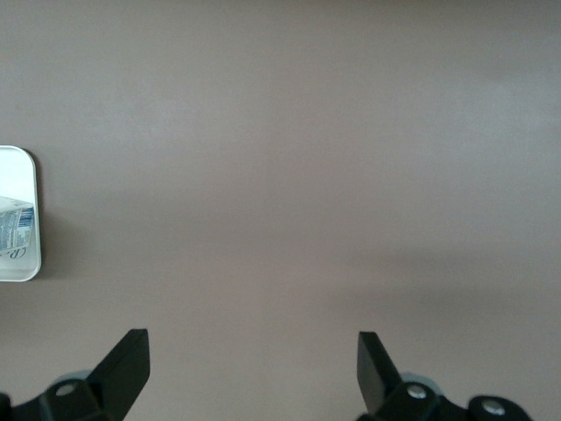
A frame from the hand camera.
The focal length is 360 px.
[request] the depth at the tray at pixel (x=7, y=173)? Reply in plain English.
[reply] Approximately 22.2 inches.
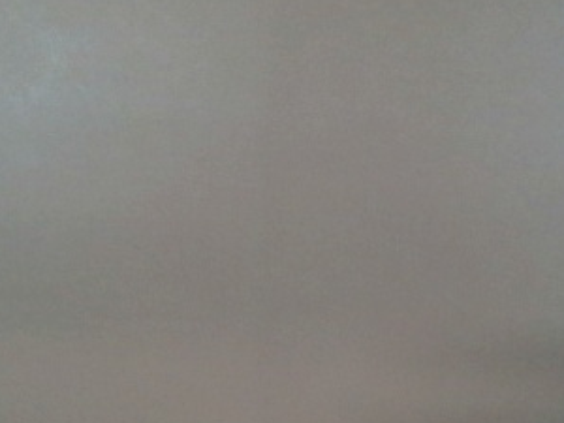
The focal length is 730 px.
[request] the depth at the point at (x=203, y=375)? Reply in plain English.
[reply] Approximately 22.9 inches.
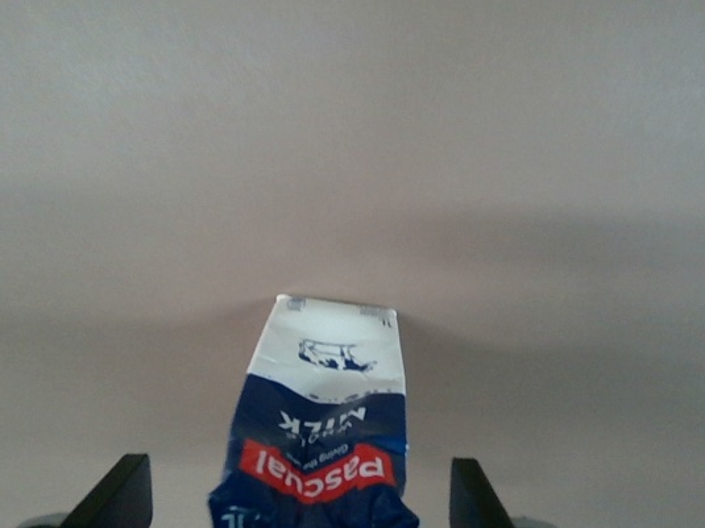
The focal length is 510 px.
[request] the depth at the point at (x=52, y=258)? Reply in plain English.
[reply] Approximately 12.4 inches.
